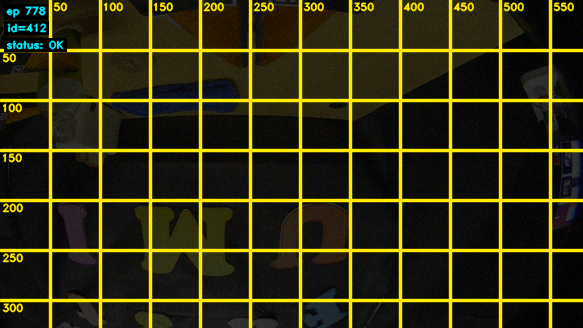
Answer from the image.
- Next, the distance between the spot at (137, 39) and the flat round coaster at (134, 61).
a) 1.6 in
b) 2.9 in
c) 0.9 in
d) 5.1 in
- b
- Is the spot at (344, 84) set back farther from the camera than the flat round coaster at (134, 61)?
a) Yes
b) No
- a
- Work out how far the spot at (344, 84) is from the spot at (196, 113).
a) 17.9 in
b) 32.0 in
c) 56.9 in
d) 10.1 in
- a
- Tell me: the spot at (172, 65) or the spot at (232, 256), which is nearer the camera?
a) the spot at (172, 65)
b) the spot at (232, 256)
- a
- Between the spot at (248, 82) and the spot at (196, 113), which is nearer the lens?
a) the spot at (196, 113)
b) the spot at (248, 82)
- b
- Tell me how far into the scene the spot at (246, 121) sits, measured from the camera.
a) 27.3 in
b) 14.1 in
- a
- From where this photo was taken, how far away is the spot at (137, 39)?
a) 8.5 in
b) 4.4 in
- a
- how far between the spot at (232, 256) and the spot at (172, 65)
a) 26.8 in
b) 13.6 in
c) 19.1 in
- a
